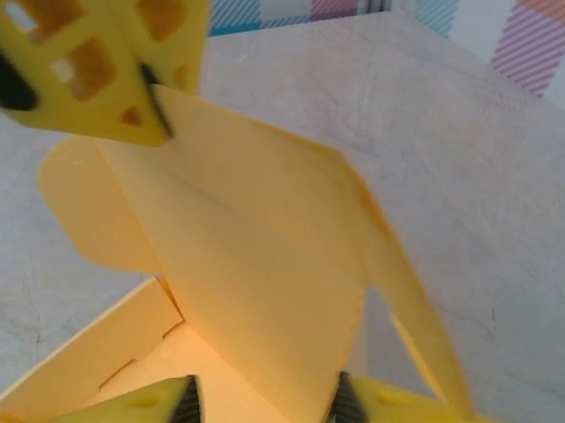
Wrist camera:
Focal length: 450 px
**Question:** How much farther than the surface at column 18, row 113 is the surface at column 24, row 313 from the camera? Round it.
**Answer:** 22cm

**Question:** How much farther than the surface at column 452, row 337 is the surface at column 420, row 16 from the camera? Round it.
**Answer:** 39cm

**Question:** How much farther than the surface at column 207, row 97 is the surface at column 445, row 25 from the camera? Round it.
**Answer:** 13cm

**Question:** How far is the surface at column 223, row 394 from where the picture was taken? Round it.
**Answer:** 26cm

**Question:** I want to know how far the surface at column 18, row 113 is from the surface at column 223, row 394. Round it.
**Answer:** 22cm

